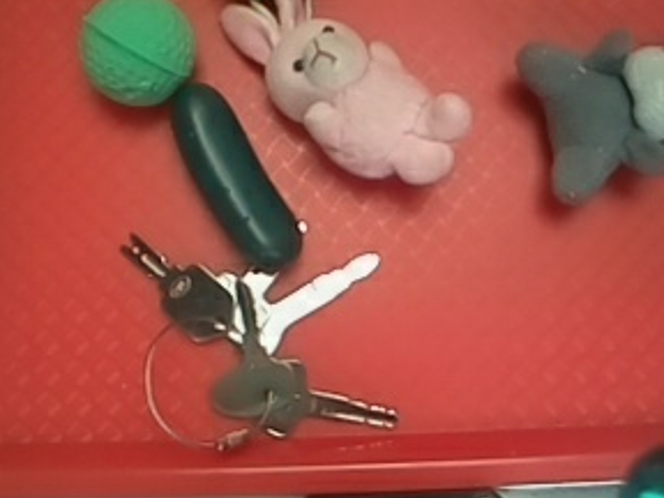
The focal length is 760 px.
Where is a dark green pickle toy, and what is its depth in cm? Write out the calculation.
Location: (238, 169)
Endpoints: (179, 91), (286, 267)
Size in pixels = √((286 − 179)² + (267 − 91)²) = 206 px
Physical size ≈ 7.5 cm
Distance = focal length × physical size ÷ size in pixels = 760 × 7.5 ÷ 206 = 27.7 cm
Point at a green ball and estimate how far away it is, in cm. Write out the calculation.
Location: (137, 44)
Endpoints: (81, 48), (194, 48)
Size in pixels = 194 − 81 = 113 px
Physical size ≈ 4.0 cm
Distance = focal length × physical size ÷ size in pixels = 760 × 4.0 ÷ 113 = 26.9 cm
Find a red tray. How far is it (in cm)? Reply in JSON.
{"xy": [612, 326], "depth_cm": 28.7}
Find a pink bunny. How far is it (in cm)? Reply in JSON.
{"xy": [346, 84], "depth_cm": 26.3}
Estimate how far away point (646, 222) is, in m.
0.290
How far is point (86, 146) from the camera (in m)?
0.288
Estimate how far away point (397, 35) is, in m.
0.292
